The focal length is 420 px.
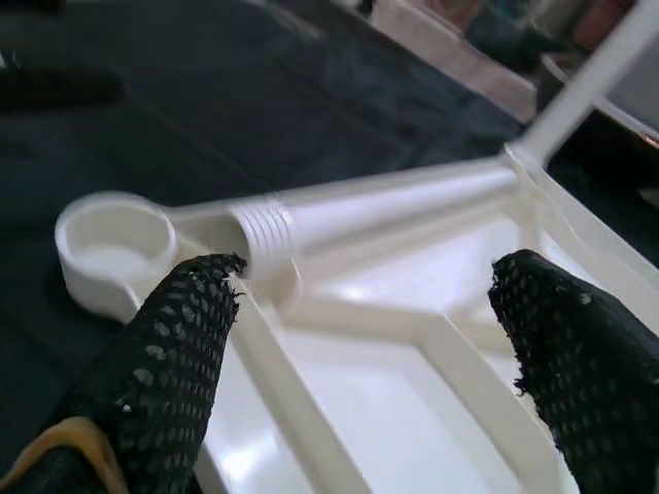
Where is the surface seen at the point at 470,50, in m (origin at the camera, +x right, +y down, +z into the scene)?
(0.312, -0.447, 0.955)

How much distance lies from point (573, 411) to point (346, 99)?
1.612 ft

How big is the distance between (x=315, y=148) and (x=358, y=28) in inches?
18.85

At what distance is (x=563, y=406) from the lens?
72 mm

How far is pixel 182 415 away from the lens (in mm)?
68

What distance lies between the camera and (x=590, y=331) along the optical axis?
68mm

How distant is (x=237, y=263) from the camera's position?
9.9 centimetres

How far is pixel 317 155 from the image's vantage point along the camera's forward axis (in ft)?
1.315

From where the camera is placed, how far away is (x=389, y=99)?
1.852 ft

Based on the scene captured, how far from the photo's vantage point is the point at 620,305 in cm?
7.3

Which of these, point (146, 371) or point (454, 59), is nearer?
point (146, 371)

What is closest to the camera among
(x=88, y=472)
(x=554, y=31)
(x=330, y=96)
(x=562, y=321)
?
(x=88, y=472)

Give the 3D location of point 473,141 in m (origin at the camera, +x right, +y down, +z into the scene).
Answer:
(0.190, -0.142, 0.570)

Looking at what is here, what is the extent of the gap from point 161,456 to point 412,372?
14.8 cm

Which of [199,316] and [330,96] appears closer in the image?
[199,316]

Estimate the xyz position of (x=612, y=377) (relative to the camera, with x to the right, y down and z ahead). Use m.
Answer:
(0.041, 0.020, 0.062)

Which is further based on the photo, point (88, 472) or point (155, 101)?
point (155, 101)

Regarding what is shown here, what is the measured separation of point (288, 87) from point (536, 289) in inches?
17.64

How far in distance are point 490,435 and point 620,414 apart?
0.137 m

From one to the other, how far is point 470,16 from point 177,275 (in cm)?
106.3

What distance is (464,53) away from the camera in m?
0.958

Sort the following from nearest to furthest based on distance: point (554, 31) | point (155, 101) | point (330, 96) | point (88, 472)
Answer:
point (88, 472), point (155, 101), point (330, 96), point (554, 31)

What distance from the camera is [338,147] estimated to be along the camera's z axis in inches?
16.89
